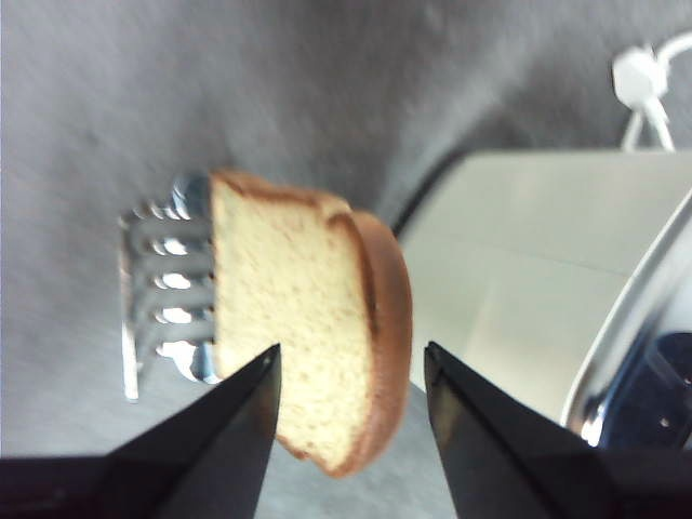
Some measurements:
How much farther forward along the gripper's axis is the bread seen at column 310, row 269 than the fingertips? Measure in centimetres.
5 centimetres.
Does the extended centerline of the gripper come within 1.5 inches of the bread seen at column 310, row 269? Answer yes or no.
Yes.
